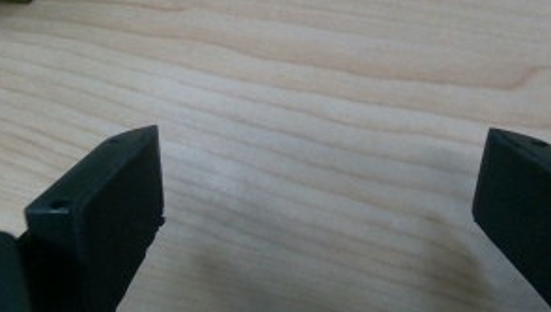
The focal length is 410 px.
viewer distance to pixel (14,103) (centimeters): 15
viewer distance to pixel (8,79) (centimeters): 15
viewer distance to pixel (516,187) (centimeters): 8
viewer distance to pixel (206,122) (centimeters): 14
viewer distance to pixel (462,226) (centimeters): 11
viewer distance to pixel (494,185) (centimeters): 9
